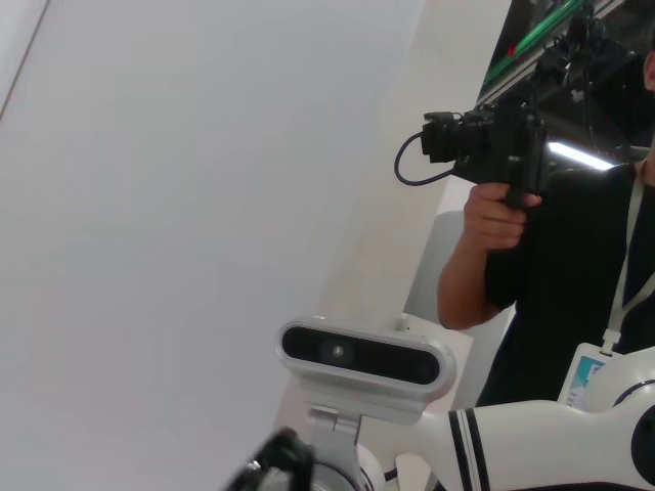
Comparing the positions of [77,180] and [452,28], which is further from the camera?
[452,28]

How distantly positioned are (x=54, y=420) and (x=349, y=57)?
490 mm

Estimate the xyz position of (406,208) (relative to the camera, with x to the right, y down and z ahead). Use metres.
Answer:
(0.201, -0.094, 1.453)

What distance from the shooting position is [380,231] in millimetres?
1443

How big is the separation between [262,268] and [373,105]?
8.49 inches

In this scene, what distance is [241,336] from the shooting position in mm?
658

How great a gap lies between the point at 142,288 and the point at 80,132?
17.7 cm

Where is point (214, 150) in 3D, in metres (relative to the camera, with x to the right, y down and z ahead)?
(-0.114, -0.104, 0.669)

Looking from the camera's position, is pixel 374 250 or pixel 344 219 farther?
pixel 374 250

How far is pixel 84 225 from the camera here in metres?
0.65

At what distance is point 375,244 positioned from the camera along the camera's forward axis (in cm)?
144.2

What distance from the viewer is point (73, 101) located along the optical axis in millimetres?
661

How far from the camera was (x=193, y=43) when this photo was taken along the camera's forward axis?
0.68m

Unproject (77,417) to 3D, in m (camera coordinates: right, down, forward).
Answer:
(-0.246, 0.172, 0.637)

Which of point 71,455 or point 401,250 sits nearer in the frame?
point 71,455

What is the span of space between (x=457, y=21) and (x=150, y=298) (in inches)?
44.12

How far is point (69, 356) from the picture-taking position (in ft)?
2.10

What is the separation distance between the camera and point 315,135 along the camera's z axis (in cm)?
67.8

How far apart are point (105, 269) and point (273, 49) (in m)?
0.30

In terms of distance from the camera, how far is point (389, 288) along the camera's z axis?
4.744 ft

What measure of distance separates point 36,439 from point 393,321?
3.063 ft
